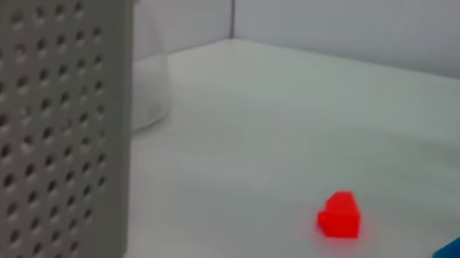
1. Do you think the orange-red block at (x=338, y=215) is narrow enough for the gripper fingers if they open to 0.04 meters? Yes or no?
yes
2. Horizontally speaking, does the orange-red block at (x=338, y=215) need to move left or right to be in the middle of the image?
left
